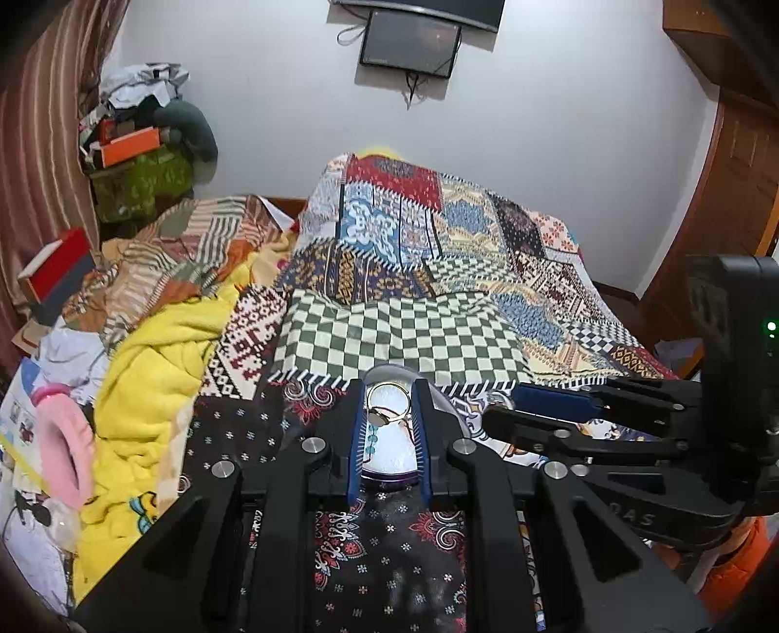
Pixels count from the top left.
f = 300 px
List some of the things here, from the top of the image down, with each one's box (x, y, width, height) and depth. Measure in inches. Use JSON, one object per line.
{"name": "patchwork blanket", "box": [179, 155, 493, 478], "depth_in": 18.6}
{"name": "patchwork blanket", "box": [62, 196, 219, 154], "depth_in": 26.7}

